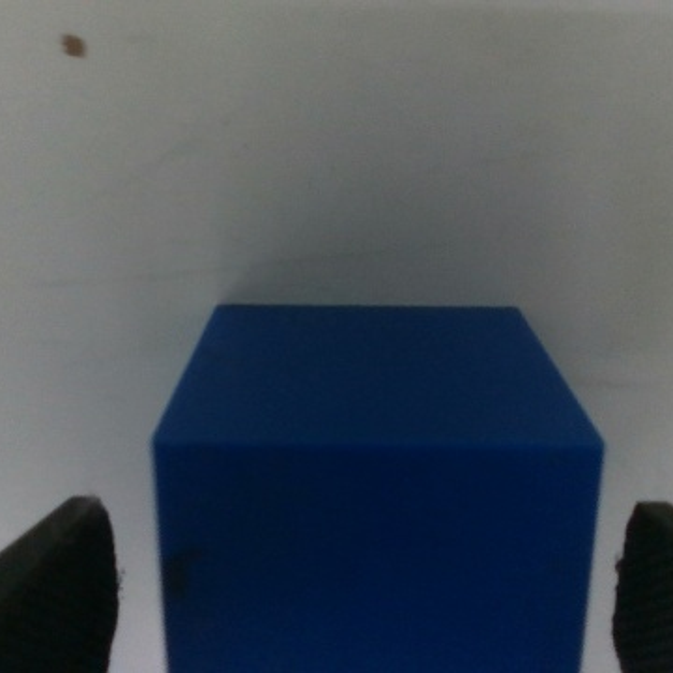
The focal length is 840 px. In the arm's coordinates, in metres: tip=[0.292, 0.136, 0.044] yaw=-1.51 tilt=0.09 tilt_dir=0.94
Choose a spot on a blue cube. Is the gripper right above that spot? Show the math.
Blue cube: pixel (378, 490)
Where the gripper would land: (367, 560)
Error right in the image ≈ 0.001 m
Error up in the image ≈ 0.016 m
Image right, in the arm's axes = (cos(yaw), sin(yaw)) = (cos(-1.51), sin(-1.51)) = (0.061, -0.998)
Image up, in the arm's axes = (-sin(yaw), cos(yaw)) = (0.998, 0.061)
Move = error right × image right + error up × image up = 0.001 × (0.061, -0.998) + 0.016 × (0.998, 0.061) = (0.016, 0.000) m
New position = tip + move = (0.292, 0.136) + (0.016, 0.000) = (0.308, 0.136) m
Length of the move = √(0.016² + 0.000²) = 0.016 m
Lined up (within 0.02 m)? 0.016 < 0.02, so yes
